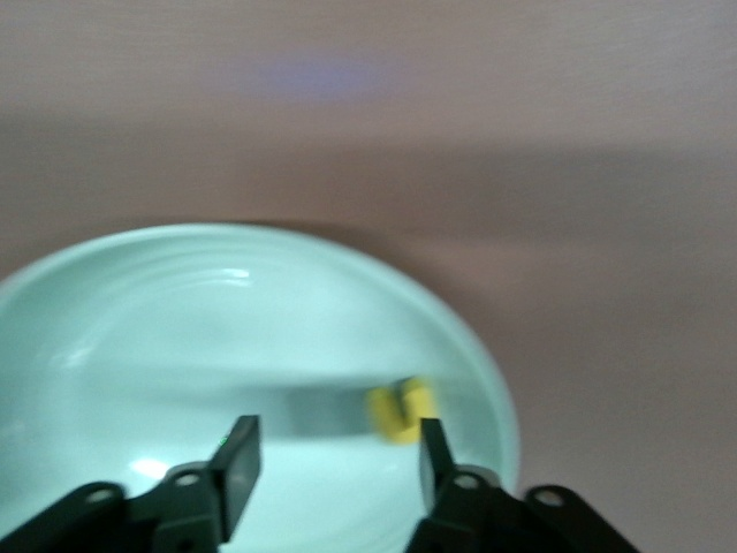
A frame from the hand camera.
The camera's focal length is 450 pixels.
| distance from camera to the surface at [46, 427] | 0.17 metres. |
| sensor-to-surface at [128, 225] distance | 0.15 metres. |
| 3D distance between the surface at [500, 250] and the surface at [266, 194] | 0.08 metres. |
| estimated depth of the surface at [266, 194] | 0.15 metres. |
